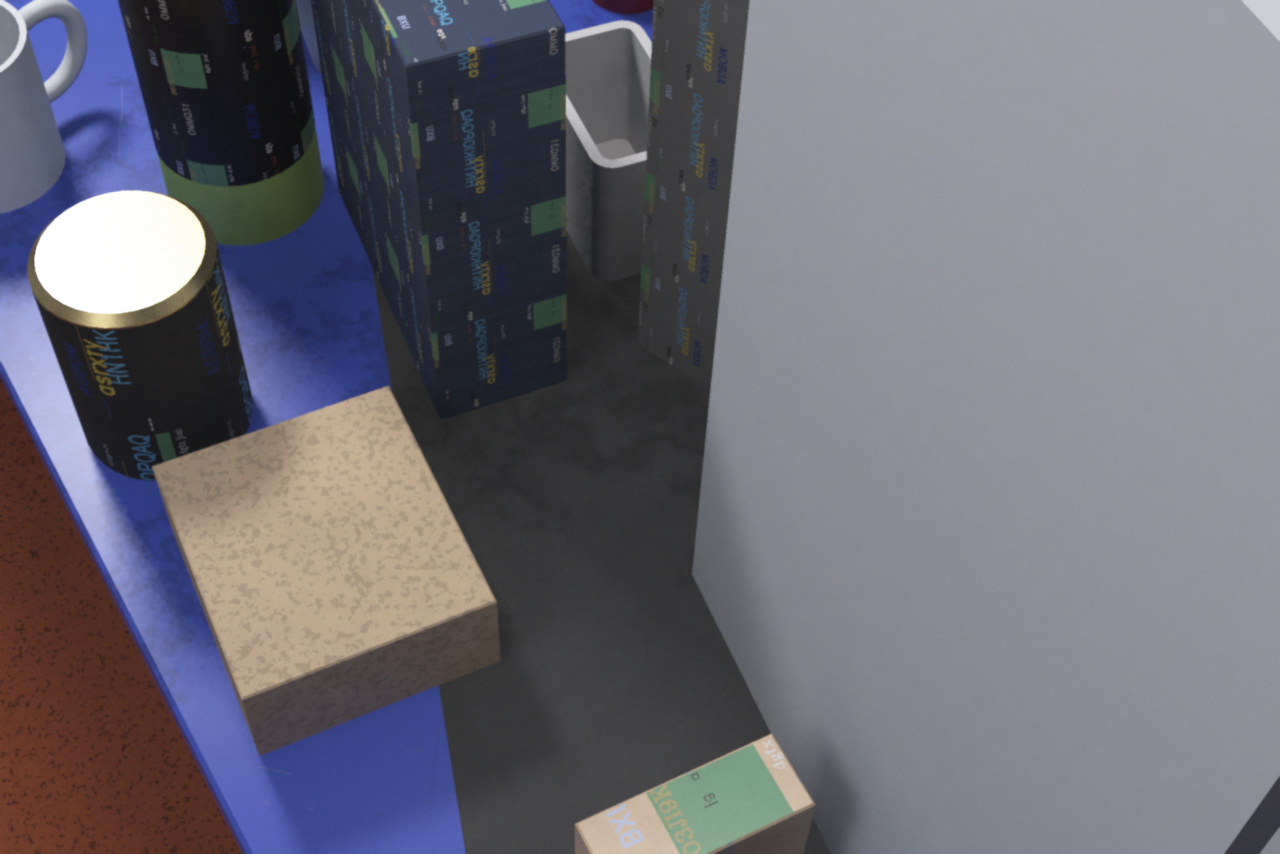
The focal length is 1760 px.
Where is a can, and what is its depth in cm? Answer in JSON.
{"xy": [142, 328], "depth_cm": 68.5}
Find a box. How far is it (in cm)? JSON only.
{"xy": [457, 182], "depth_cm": 68.1}
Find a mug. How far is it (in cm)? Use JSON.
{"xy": [30, 100], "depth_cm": 83.2}
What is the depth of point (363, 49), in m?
0.694
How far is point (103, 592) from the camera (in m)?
1.569
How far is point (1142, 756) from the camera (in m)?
0.411
